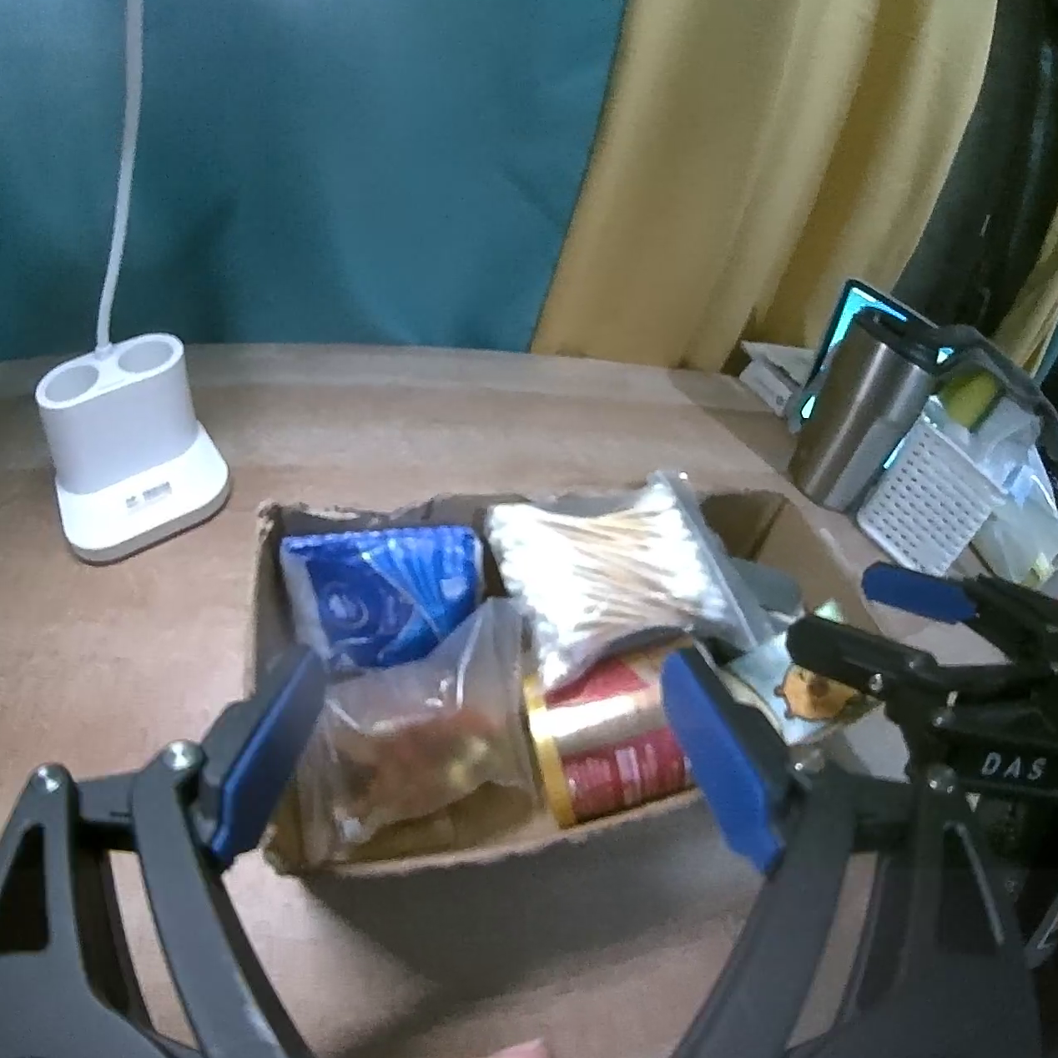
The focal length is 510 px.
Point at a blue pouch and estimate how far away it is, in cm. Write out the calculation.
Position in the image: (385, 591)
Endpoints: (295, 608), (480, 586)
Span in the image = √((480 − 295)² + (608 − 586)²) = 186 px
Real span ≈ 6.8 cm
Depth = focal length × real span / span in the image = 510 × 6.8 / 186 = 18.6 cm
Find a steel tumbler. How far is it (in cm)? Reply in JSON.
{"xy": [860, 415], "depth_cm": 31.0}
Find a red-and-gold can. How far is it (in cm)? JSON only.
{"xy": [610, 758], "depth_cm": 13.6}
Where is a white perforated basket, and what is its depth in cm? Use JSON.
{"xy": [927, 491], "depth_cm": 29.2}
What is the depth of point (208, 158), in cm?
24.9
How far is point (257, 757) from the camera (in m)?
0.074
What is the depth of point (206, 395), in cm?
32.2
